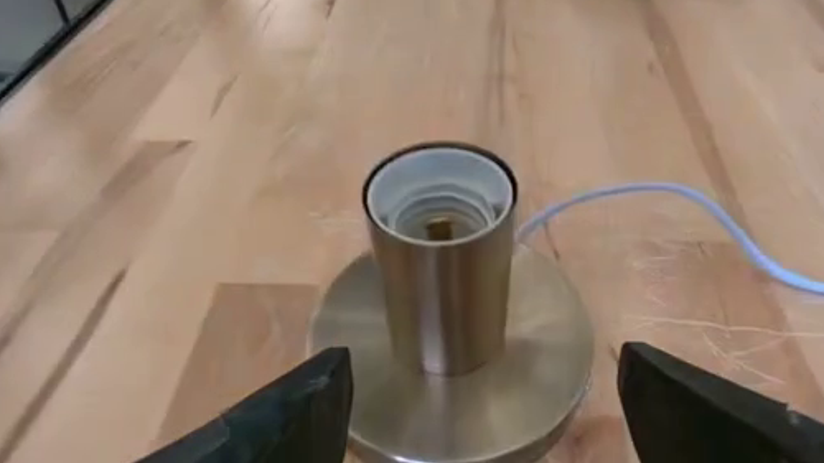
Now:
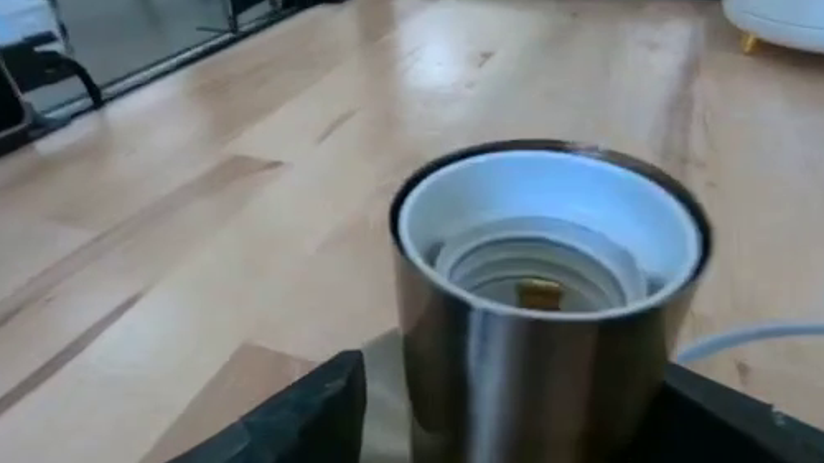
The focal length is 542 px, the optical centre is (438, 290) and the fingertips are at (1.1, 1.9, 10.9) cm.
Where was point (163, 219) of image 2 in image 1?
[111, 210]
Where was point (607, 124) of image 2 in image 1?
[441, 56]
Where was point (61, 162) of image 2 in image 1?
out of view
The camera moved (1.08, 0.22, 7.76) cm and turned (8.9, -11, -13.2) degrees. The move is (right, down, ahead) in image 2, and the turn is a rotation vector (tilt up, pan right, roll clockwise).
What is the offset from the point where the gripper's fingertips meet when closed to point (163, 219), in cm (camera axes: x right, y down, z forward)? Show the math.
Same point in image 1: (111, 210)
Lens distortion: small
With the camera's turn undone = (111, 210) rotated by (-8.9, 11, 13.2) degrees = (258, 244)
Disparity in x = 258 - 163 = 95 px
Pixels from centre = 258 - 438 = -180 px
Depth = (focal length * move right - pixels from centre * move ahead) / disparity = (542 * 1.08 - (-180) * 7.76) / 95 = (585.36 - (-1396.8)) / 95 = 1982.16 / 95 = 20.9 cm
Right of the camera = (x - centre x) * depth / focal length = (163 - 438) * 20.9 / 542 = -10.6 cm
Down from the camera = (y - centre y) * depth / focal length = (219 - 290) * 20.9 / 542 = -2.7 cm
From the fingertips = (right, down, depth) - fingertips = (-10.6, -2.7, 20.9) - (1.1, 1.9, 10.9) = (-11.7, -4.6, 10.0) cm
Between the fingers? no
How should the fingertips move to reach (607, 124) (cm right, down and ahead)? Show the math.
Same point in image 1: (441, 56)
Lens distortion: small
With the camera's turn undone = (441, 56) rotated by (-8.9, 11, 13.2) degrees = (586, 163)
Disparity in y = 163 - 124 = 39 px
Pixels from centre = 163 - 290 = -127 px
Depth = (focal length * move down - pixels from centre * move ahead) / disparity = (542 * 0.22 - (-127) * 7.76) / 39 = (119.24 - (-985.52)) / 39 = 1104.76 / 39 = 28.3 cm
Right of the camera = (x - centre x) * depth / focal length = (607 - 438) * 28.3 / 542 = 8.8 cm
Down from the camera = (y - centre y) * depth / focal length = (124 - 290) * 28.3 / 542 = -8.7 cm
From the fingertips = (right, down, depth) - fingertips = (8.8, -8.7, 28.3) - (1.1, 1.9, 10.9) = (7.7, -10.6, 17.4) cm
Between the fingers? no
